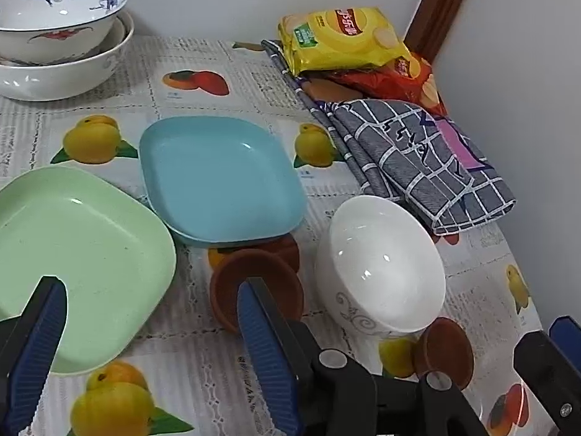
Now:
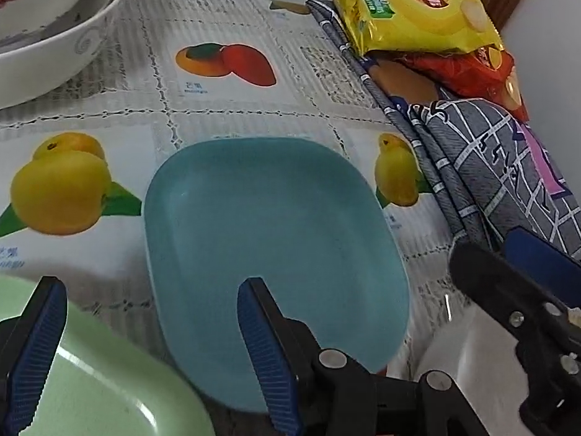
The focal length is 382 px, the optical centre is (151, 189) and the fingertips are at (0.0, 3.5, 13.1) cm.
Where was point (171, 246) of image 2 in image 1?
[154, 172]
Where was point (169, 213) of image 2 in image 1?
[153, 154]
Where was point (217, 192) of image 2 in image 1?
[182, 146]
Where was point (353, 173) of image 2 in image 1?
[273, 140]
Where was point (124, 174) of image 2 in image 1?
[129, 137]
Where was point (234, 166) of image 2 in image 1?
[193, 132]
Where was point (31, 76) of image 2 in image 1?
[76, 80]
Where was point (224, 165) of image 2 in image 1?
[187, 131]
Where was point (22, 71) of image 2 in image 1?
[71, 76]
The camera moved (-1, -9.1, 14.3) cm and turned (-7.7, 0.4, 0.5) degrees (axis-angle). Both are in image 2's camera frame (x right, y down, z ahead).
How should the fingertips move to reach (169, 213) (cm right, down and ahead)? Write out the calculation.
In image 1: (153, 154)
Lens distortion: small
With the camera's turn undone = (153, 154) rotated by (7.7, -0.4, -0.5) degrees = (150, 101)
Disparity in y = 101 - 213 = -112 px
Pixels from centre = 101 - 189 = -88 px
Depth = (focal length * move down - pixels from centre * move ahead) / disparity = (382 * (-9.1) - (-88) * 14.3) / (-112) = (-3476.2 - (-1258.4)) / (-112) = -2217.8 / (-112) = 19.8 cm
Right of the camera = (x - centre x) * depth / focal length = (169 - 151) * 19.8 / 382 = 0.9 cm
Down from the camera = (y - centre y) * depth / focal length = (213 - 189) * 19.8 / 382 = 1.2 cm
From the fingertips = (right, down, depth) - fingertips = (0.9, 1.2, 19.8) - (0.0, 3.5, 13.1) = (0.9, -2.3, 6.7) cm
Between the fingers? no
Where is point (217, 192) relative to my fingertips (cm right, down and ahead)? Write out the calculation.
In image 1: (182, 146)
Lens distortion: small
With the camera's turn undone = (182, 146) rotated by (7.7, -0.4, -0.5) degrees = (179, 93)
Disparity in y = 93 - 192 = -99 px
Pixels from centre = 93 - 189 = -96 px
Depth = (focal length * move down - pixels from centre * move ahead) / disparity = (382 * (-9.1) - (-96) * 14.3) / (-99) = (-3476.2 - (-1372.8)) / (-99) = -2103.4 / (-99) = 21.2 cm
Right of the camera = (x - centre x) * depth / focal length = (217 - 151) * 21.2 / 382 = 3.7 cm
Down from the camera = (y - centre y) * depth / focal length = (192 - 189) * 21.2 / 382 = 0.2 cm
From the fingertips = (right, down, depth) - fingertips = (3.7, 0.2, 21.2) - (0.0, 3.5, 13.1) = (3.7, -3.3, 8.1) cm
Between the fingers? no
